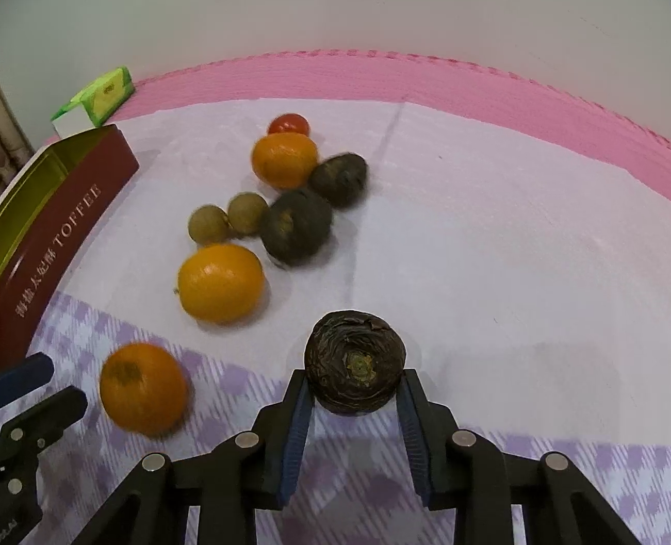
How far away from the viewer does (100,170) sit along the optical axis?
0.667ft

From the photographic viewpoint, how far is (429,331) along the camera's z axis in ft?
0.44

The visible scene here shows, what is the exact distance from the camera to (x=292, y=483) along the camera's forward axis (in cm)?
7.1

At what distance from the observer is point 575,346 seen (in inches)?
4.77

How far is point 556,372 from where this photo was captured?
0.12 m

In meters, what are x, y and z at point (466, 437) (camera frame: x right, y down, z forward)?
(0.035, 0.043, 0.071)

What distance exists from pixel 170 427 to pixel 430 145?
23.8 centimetres

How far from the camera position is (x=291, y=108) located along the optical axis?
0.26m

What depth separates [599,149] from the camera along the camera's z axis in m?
0.21

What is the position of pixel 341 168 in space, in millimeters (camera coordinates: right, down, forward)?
(3, -57, 169)

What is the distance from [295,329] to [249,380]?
3.1 centimetres

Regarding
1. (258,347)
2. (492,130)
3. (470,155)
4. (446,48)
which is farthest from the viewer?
(446,48)

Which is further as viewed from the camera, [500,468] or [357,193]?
[357,193]

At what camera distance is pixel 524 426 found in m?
0.11

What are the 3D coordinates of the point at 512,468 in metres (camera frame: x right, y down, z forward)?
(0.045, 0.050, 0.061)

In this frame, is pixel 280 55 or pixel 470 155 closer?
pixel 470 155

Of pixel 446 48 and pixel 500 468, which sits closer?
pixel 500 468

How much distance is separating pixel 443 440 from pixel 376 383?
0.115 feet

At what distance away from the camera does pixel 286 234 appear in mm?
149

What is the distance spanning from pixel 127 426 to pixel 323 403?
0.279ft

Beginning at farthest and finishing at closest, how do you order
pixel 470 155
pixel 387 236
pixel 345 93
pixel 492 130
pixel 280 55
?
1. pixel 280 55
2. pixel 345 93
3. pixel 492 130
4. pixel 470 155
5. pixel 387 236

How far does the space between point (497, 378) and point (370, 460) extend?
0.212 ft

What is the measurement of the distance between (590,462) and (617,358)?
5.9cm
